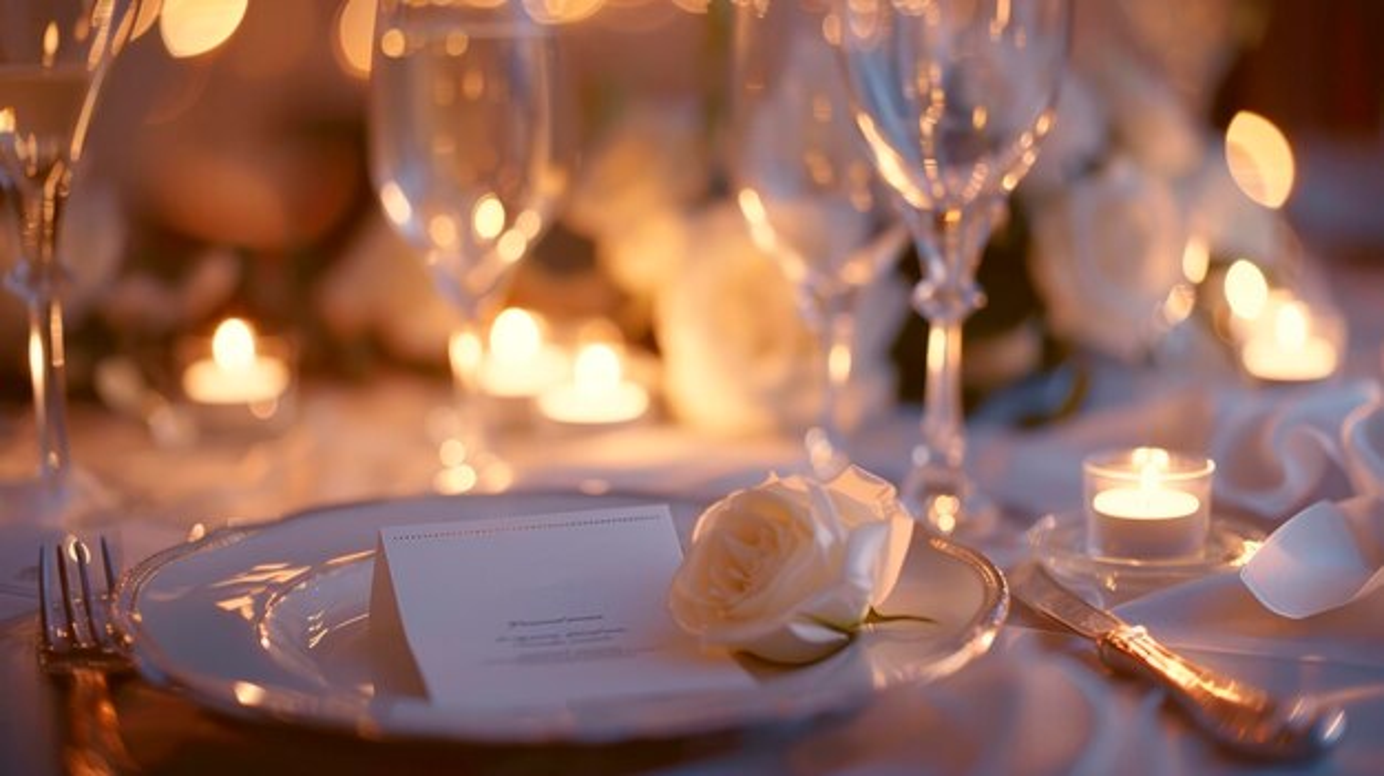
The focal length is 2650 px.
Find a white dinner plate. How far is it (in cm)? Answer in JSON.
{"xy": [334, 679], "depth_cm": 83.2}
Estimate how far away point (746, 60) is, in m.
1.146
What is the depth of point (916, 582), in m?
0.873
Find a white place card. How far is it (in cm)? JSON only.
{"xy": [540, 609], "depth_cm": 86.7}
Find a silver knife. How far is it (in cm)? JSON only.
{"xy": [1192, 682], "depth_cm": 82.1}
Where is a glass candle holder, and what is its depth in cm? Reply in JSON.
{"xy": [1148, 502], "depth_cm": 96.7}
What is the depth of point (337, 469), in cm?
126.3
